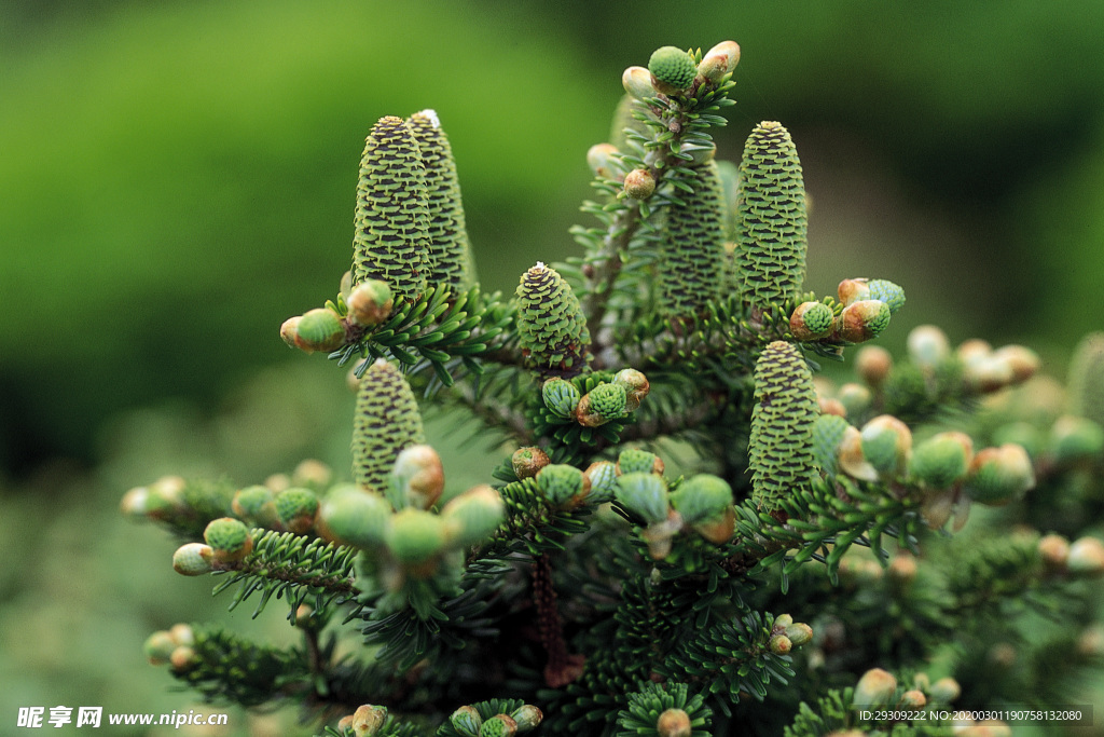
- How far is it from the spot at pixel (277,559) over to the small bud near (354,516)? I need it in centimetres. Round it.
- Around 8 centimetres, point to point.
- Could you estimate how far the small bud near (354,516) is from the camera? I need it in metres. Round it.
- The small bud near (354,516) sits about 0.25 metres away.
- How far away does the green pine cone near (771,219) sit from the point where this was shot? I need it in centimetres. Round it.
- About 34 centimetres from the camera.
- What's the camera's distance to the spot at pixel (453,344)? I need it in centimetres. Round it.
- I'd estimate 34 centimetres.
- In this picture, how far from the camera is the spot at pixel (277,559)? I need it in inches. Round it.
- Its depth is about 13 inches.
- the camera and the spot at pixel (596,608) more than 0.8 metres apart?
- No.
